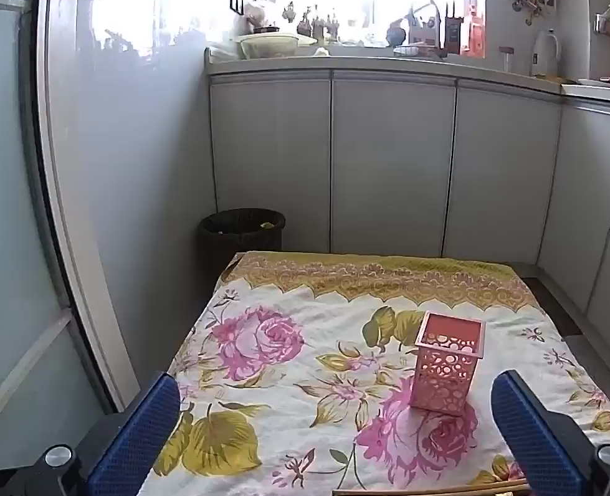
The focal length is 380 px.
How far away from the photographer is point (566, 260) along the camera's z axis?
108.5 centimetres

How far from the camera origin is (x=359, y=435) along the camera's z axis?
1.311 feet

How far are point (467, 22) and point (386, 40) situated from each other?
0.416 m

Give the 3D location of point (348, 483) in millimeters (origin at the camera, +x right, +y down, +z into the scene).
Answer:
(40, 240, 338)

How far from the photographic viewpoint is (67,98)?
0.364 meters

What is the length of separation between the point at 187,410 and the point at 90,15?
67.0 centimetres

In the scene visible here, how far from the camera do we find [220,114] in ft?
3.961

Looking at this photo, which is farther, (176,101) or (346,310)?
(176,101)

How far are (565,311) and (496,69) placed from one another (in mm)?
1126

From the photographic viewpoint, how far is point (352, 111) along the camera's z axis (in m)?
1.166

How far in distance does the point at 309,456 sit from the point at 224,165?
106.9cm

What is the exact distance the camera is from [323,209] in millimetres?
1303

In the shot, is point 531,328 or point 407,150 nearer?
point 531,328

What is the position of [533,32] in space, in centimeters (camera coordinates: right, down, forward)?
(105.5, -105.4, 138.4)

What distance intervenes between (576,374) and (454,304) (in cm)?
25.9

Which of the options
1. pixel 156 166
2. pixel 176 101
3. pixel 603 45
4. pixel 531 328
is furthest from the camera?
pixel 603 45

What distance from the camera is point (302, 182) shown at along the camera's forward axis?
50.15 inches

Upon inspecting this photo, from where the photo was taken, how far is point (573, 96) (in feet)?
3.176

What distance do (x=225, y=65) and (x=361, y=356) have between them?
101.4 centimetres

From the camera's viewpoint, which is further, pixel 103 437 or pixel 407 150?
pixel 407 150

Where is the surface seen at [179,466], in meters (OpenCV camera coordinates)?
(-0.140, 0.230, 0.349)

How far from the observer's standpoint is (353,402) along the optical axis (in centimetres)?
45.2

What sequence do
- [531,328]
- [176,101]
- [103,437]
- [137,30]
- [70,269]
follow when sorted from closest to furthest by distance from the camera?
[103,437] < [70,269] < [531,328] < [137,30] < [176,101]
